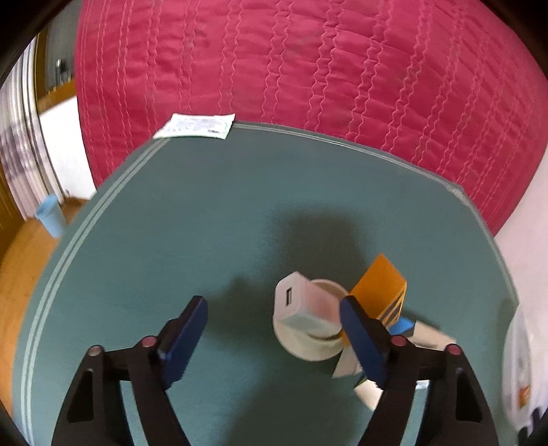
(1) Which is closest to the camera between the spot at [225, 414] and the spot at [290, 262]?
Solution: the spot at [225, 414]
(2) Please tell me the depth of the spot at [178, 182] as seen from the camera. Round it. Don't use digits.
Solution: twenty-four centimetres
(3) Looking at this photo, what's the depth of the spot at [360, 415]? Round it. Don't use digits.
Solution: eleven centimetres
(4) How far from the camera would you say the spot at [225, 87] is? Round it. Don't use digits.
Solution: thirty-six centimetres
